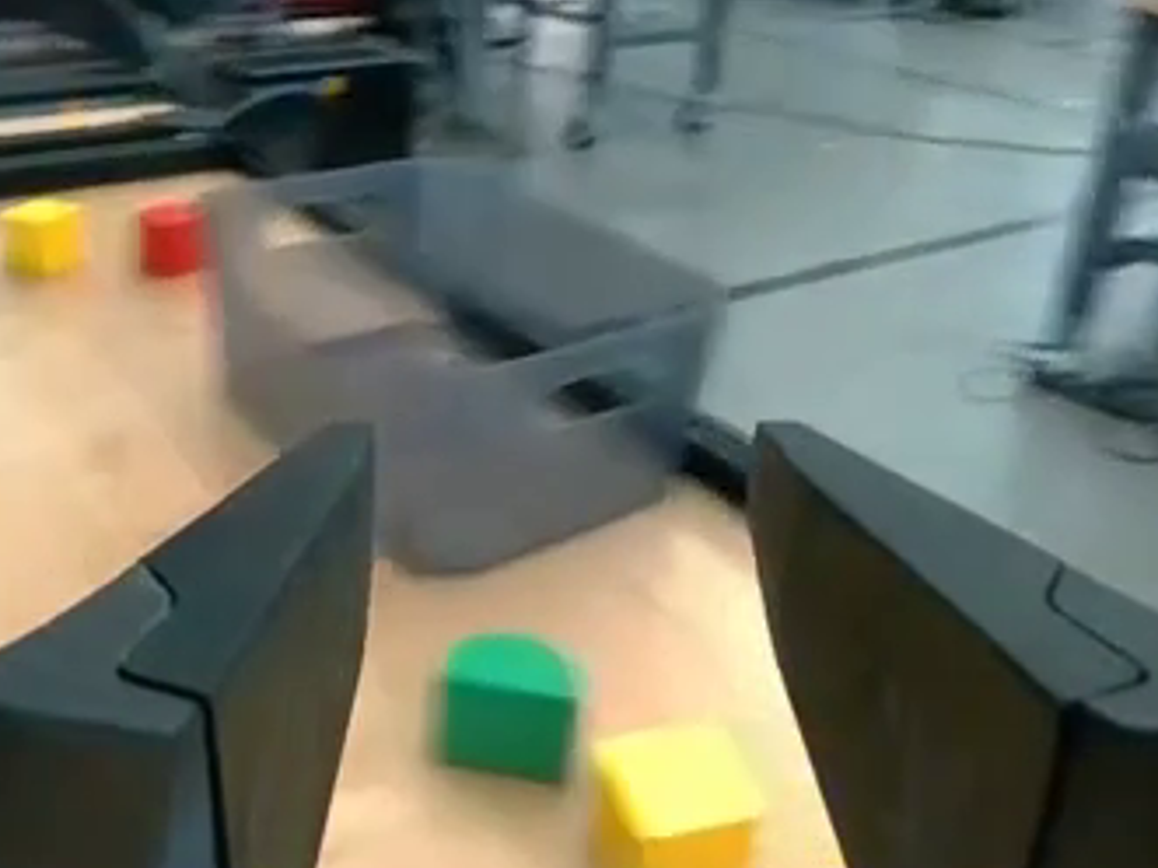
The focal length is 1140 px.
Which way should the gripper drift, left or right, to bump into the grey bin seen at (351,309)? left
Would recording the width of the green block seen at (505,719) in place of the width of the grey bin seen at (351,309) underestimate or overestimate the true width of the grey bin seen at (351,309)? underestimate
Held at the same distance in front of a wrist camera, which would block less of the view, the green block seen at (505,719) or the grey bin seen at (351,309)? the green block
